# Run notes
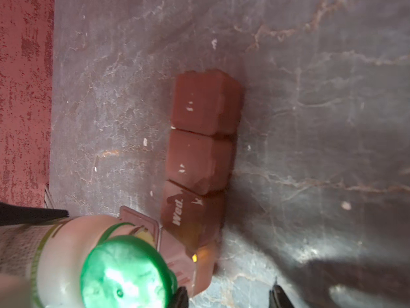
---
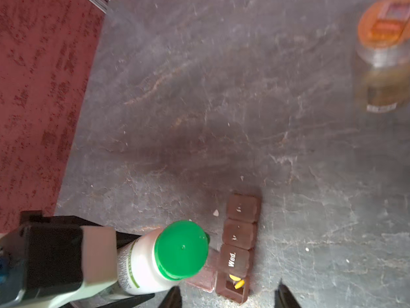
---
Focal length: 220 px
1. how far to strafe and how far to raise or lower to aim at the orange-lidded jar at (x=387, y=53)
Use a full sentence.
The horizontal and vertical correction to target the orange-lidded jar at (x=387, y=53) is 11.4 cm to the right and 8.8 cm up.
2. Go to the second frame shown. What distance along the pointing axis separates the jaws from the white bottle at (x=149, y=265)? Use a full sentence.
In the gripper's forward direction, the gap from the tips to the white bottle at (x=149, y=265) measures 6.8 cm.
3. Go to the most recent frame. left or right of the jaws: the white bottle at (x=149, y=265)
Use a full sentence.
With respect to the fingers, the white bottle at (x=149, y=265) is located on the left.
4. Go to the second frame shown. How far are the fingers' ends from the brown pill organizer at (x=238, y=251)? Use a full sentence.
The separation between the fingertips and the brown pill organizer at (x=238, y=251) measures 16.7 cm.
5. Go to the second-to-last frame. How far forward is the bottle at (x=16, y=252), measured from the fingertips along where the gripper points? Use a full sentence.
Measured along the approach axis, the fingertips are short of the bottle at (x=16, y=252) by 2.2 cm.
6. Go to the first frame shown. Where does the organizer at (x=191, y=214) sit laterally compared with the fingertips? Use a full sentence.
The arm's lateral step to align the jaws with the organizer at (x=191, y=214) is 1.7 cm to the left.
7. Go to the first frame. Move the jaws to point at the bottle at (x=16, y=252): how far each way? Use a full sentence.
In the plane perpendicular to the gripper's axis, the tool must move to align with the bottle at (x=16, y=252) by 10.3 cm to the left and 0.5 cm up.
